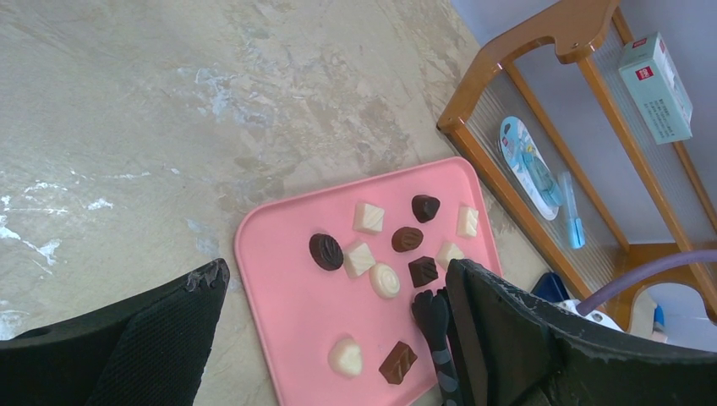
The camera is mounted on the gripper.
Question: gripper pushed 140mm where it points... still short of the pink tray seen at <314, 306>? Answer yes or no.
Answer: No.

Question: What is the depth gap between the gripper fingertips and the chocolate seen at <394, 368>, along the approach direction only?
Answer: 3.5cm from the fingertips.

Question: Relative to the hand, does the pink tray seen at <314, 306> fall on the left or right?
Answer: Left, no doubt.

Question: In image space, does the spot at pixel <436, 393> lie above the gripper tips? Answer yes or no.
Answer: No.

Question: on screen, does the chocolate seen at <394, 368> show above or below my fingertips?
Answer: The chocolate seen at <394, 368> appears below the fingertips in the photo.

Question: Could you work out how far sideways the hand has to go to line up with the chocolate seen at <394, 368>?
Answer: About 3.6cm right.

